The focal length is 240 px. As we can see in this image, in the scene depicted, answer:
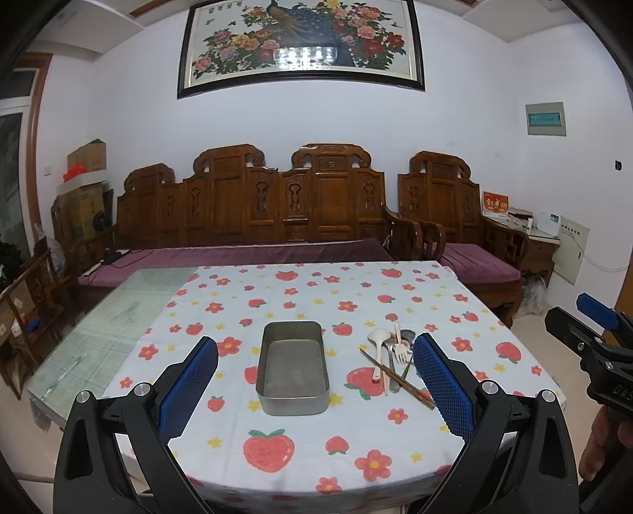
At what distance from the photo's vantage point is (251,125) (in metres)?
1.40

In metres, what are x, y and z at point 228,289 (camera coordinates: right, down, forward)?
(-0.290, 0.069, 0.771)

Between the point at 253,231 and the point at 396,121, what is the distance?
4.096ft

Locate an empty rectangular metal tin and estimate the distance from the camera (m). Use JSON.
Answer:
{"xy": [293, 368], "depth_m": 0.462}

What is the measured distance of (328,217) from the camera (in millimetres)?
1548

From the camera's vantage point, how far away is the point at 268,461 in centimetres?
27.5

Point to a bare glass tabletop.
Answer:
(103, 316)

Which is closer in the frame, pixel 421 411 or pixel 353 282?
pixel 421 411

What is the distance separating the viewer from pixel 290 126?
1.41m

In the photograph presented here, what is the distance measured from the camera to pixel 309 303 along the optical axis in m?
0.69

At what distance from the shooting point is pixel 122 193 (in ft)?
4.92

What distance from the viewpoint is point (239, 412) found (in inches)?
14.13

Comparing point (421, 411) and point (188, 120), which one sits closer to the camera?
point (421, 411)

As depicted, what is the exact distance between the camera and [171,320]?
59.9 centimetres

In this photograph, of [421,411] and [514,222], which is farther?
[514,222]

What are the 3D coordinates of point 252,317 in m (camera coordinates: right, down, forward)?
(-0.171, 0.131, 0.629)

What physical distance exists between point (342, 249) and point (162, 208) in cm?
134.4

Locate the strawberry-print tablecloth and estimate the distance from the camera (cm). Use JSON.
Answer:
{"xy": [277, 301], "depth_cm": 70.6}

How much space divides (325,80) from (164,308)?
1.63m

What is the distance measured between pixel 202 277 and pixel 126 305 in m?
0.32
